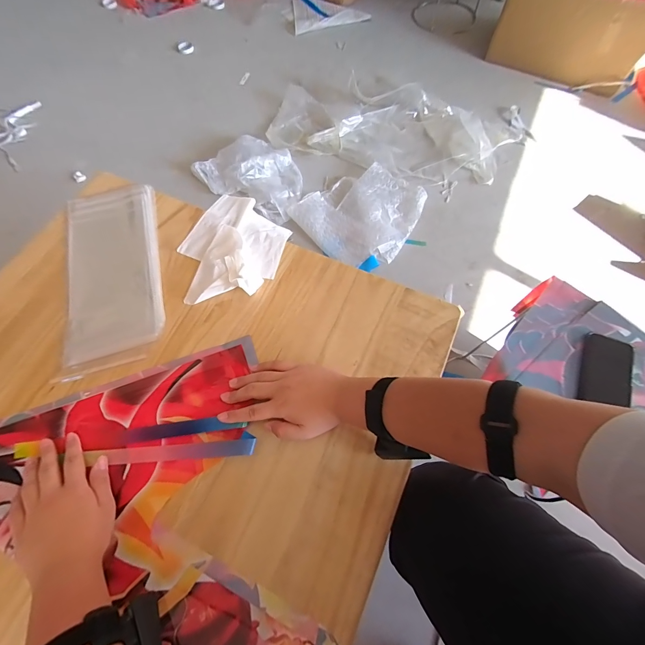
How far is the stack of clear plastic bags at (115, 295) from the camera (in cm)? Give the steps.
Edge pixels: (122, 187), (107, 366)
True size ≈ 31.6 cm
Size in the image = √((122 - 107)² + (366 - 187)²) = 180 px
Focal length ≈ 320 px
Depth = focal length · true size / size in the image = 320 · 31.6 / 180 = 56.2 cm
